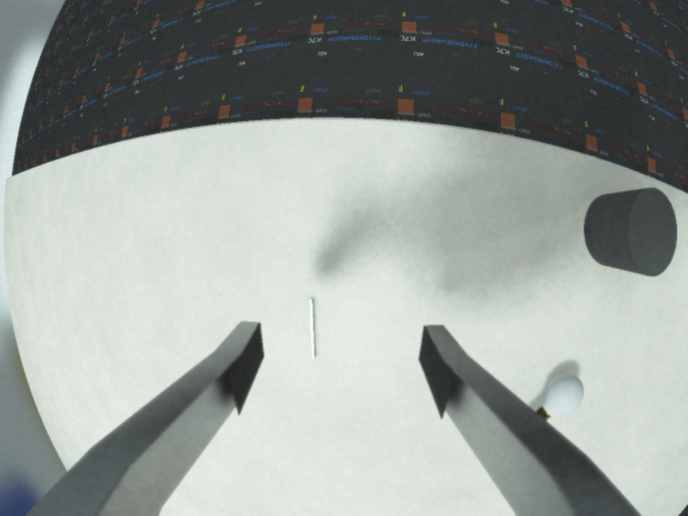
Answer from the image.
* **the bulb at column 561, row 396 distance from viewpoint (cm):** 12.8
* **measured depth of the cylinder at column 632, row 231 (cm):** 9.3
* **direct distance the cylinder at column 632, row 231–the bulb at column 561, row 396 (cm):** 10.3
* **the surface at column 475, row 14 vs the surface at column 517, row 315 nearer camera:** surface at column 517, row 315
* **estimated depth of the surface at column 135, row 33 (cm):** 111.2
* **the surface at column 219, row 138 vs the surface at column 115, row 270 nearer:** surface at column 219, row 138
* **the surface at column 315, row 86 camera range (cm):** 93.3
